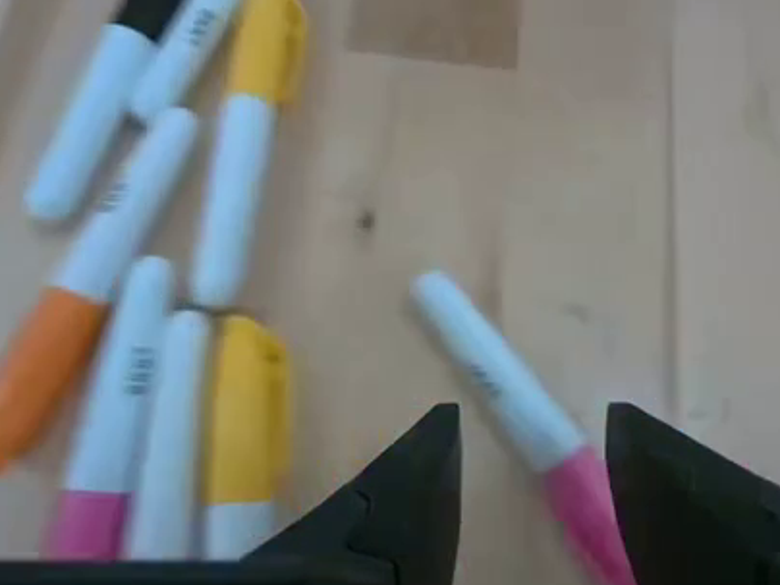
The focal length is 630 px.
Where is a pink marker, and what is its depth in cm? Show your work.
Position in the image: (537, 425)
Edges: (519, 449), (569, 417)
Apparent span = sqrt((569 - 519)^2 + (449 - 417)^2) = 59 px
True span: about 1.3 cm
Distance from the camera = focal length * true span / apparent span = 630 * 1.3 / 59 = 13.9 cm
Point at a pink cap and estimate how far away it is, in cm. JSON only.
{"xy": [576, 479], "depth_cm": 12.9}
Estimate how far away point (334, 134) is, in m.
0.159
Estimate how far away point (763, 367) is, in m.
0.150
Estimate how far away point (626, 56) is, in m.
0.174
